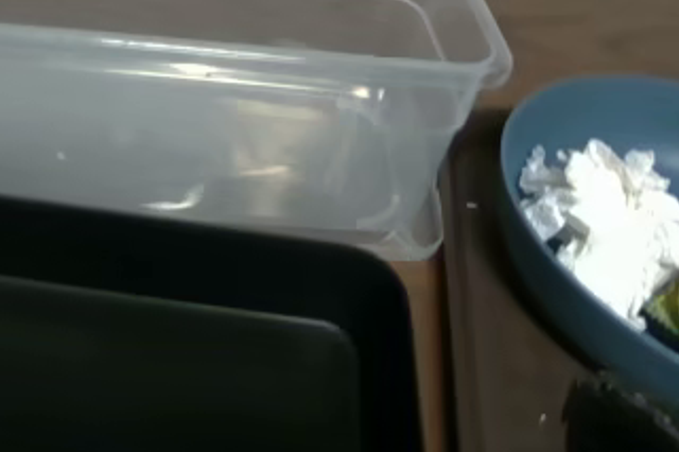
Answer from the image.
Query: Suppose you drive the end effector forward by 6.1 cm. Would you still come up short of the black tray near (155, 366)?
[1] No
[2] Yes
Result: [2]
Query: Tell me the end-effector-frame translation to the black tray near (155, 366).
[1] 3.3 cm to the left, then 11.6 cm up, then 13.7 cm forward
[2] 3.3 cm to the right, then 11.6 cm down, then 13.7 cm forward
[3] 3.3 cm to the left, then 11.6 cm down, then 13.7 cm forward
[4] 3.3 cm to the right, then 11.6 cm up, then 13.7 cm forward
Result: [3]
